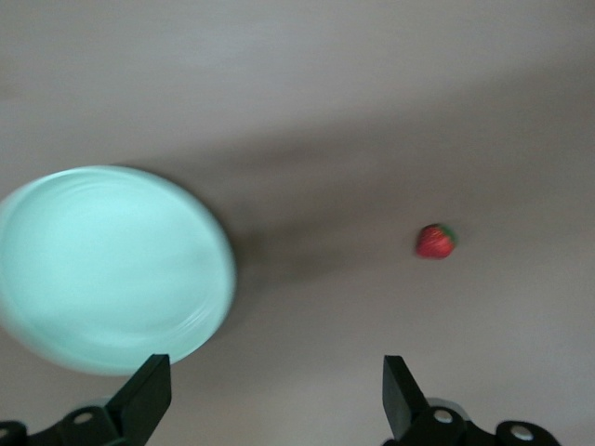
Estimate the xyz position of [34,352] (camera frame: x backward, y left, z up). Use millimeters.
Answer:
(-360, 268, -127)

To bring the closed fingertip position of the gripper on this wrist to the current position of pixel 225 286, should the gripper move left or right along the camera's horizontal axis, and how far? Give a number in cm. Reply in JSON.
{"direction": "left", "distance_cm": 5.9}

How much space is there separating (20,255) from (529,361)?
554 mm

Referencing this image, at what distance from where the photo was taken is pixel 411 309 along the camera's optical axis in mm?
390

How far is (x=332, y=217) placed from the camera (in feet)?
1.129

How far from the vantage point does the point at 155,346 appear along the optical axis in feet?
1.162

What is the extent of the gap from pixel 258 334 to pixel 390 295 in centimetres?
14.5

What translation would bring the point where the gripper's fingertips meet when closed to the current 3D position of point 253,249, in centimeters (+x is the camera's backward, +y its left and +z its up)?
(-18.2, 3.5, 4.1)

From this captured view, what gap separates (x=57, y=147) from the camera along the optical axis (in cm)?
29.7

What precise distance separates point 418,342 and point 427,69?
0.937ft

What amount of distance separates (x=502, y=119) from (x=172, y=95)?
0.293m

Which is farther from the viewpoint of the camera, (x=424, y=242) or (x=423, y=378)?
(x=423, y=378)

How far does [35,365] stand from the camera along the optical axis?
36.5 centimetres

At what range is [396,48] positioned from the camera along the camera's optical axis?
299 mm

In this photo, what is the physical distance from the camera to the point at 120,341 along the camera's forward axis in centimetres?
35.1

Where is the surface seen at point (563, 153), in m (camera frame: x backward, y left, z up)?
(-0.348, -0.257, 0.071)

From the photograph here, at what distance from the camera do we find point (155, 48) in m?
0.280

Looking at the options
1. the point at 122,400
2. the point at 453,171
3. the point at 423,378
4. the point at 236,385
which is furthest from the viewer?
the point at 423,378

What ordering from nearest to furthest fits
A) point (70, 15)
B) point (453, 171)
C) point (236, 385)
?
point (70, 15) → point (453, 171) → point (236, 385)

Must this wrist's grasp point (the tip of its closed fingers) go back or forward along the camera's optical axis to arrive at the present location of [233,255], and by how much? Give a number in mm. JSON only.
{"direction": "forward", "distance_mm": 181}

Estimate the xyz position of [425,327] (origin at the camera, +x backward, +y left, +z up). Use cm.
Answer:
(-40.1, -13.9, -11.2)

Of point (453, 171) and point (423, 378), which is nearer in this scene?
point (453, 171)

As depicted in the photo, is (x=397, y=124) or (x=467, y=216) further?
(x=467, y=216)

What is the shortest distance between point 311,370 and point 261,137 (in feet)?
0.854

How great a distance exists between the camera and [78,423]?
100mm

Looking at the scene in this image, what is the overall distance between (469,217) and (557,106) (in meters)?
0.127

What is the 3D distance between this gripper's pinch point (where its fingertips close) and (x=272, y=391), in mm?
275
